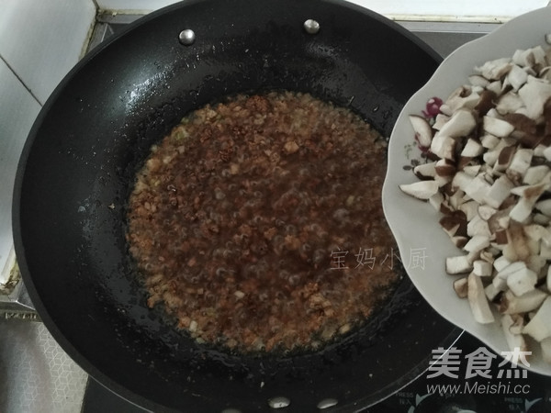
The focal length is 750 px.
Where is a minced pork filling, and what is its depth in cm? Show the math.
Location: (264, 222)
Edges: (130, 251), (380, 198)
Size in pixels = sqrt((380 - 130)^2 + (251 - 198)^2) = 256 px
True size ≈ 18.3 cm
Distance from the camera = focal length * true size / size in pixels = 750 * 18.3 / 256 = 53.6 cm
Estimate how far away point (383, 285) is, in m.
0.508
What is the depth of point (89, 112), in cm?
55.3
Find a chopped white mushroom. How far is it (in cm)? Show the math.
Location: (478, 300)
Edges: (470, 273), (486, 323)
Size in pixels = sqrt((486 - 470)^2 + (323 - 273)^2) = 52 px
True size ≈ 2.7 cm
Distance from the camera = focal length * true size / size in pixels = 750 * 2.7 / 52 = 38.9 cm
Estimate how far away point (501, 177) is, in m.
0.390
